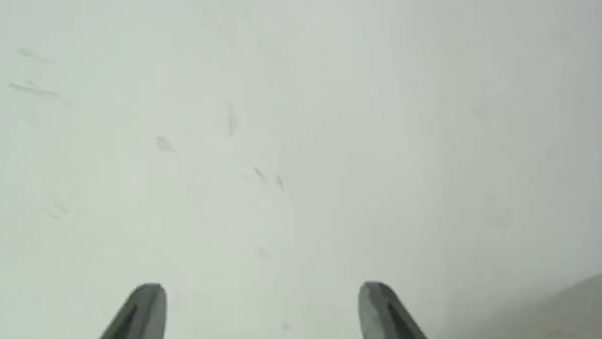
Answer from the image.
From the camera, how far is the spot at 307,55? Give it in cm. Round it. 47 cm
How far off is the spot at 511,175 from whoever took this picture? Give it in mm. 624 mm
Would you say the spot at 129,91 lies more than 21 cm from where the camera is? yep
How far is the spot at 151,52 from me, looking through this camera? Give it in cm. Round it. 39 cm
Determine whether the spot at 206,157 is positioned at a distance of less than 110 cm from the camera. yep
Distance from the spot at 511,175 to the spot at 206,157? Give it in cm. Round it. 40 cm
